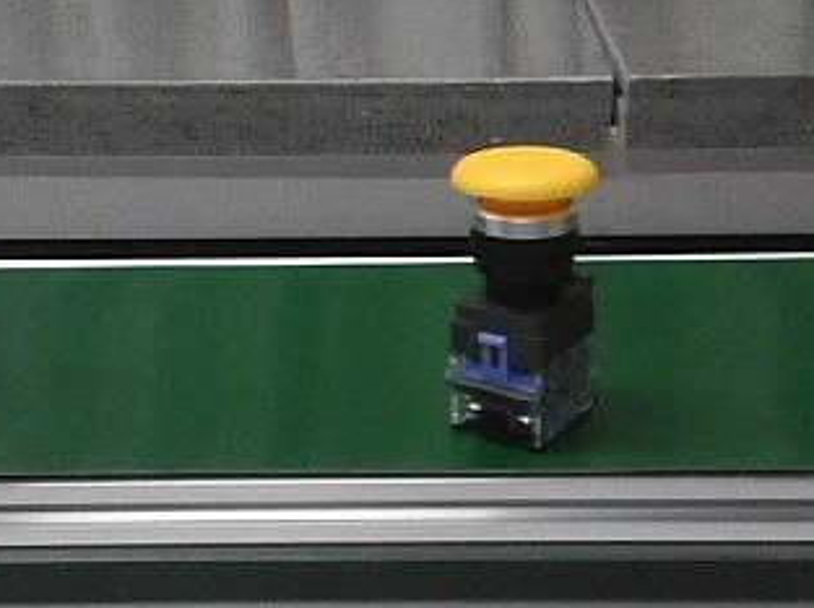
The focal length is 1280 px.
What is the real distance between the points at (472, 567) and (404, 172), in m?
0.32
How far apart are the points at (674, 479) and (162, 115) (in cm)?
40.2
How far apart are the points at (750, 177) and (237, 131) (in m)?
0.27
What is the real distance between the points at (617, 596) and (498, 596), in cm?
3.7
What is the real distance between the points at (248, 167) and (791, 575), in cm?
38.6
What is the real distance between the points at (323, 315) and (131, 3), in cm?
95.5
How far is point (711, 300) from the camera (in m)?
0.43
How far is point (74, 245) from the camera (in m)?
0.69
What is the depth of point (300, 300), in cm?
44.8
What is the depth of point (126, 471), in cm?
34.2
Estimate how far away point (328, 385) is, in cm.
38.5
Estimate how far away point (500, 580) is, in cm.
40.9
